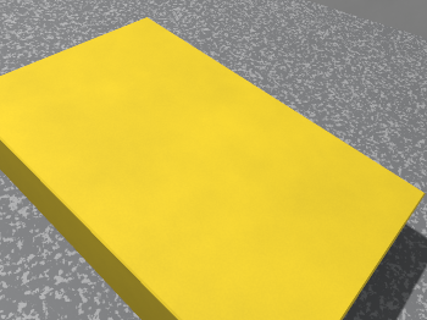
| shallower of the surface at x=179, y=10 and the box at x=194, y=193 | the box at x=194, y=193 |
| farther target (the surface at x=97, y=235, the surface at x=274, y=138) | the surface at x=274, y=138 |
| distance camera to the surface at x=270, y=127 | 23cm |
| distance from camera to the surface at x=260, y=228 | 18cm |
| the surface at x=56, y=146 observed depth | 20cm |
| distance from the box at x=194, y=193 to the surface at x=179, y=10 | 23cm |
